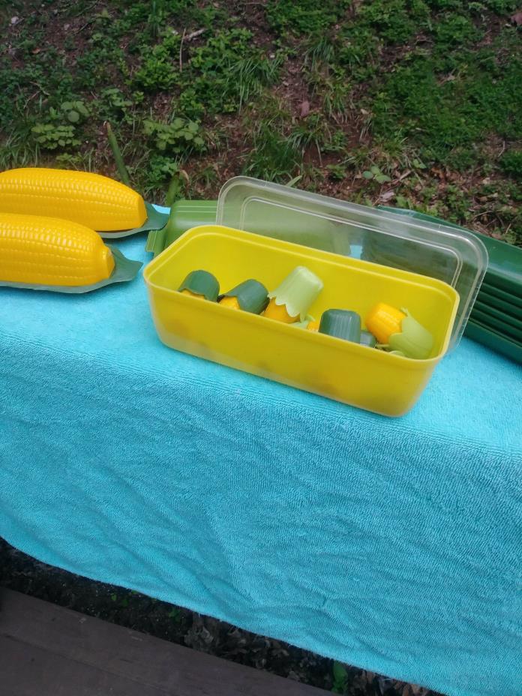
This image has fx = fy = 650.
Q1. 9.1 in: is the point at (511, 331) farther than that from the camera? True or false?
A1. True

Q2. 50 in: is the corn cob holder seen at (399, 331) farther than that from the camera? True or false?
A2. False

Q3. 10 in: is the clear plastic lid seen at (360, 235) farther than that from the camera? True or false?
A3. True

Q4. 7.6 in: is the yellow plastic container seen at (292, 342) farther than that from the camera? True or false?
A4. True

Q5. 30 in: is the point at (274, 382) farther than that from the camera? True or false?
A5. False

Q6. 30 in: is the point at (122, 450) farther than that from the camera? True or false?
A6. False

